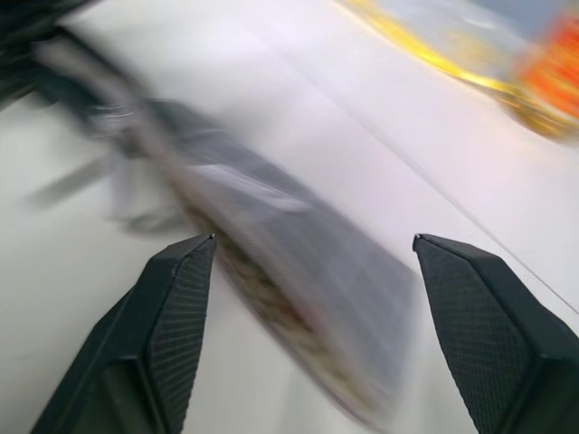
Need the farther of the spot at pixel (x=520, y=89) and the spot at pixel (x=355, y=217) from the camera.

the spot at pixel (x=520, y=89)

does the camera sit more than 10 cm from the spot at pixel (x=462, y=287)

no

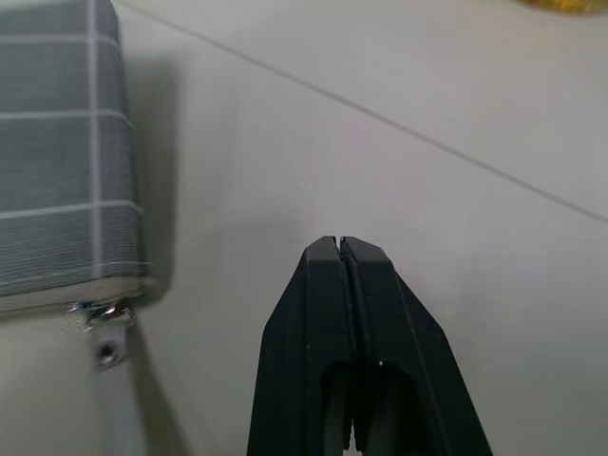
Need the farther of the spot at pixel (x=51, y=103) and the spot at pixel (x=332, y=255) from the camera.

the spot at pixel (x=51, y=103)

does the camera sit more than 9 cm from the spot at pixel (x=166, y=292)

yes

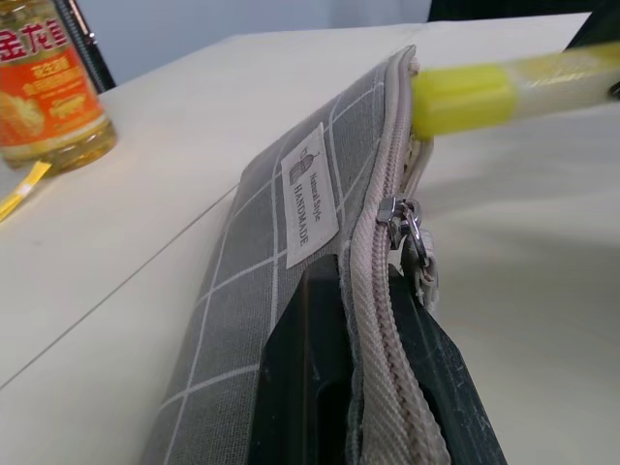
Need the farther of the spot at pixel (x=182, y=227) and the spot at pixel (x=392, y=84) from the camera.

the spot at pixel (x=182, y=227)

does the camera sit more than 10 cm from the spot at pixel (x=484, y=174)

yes

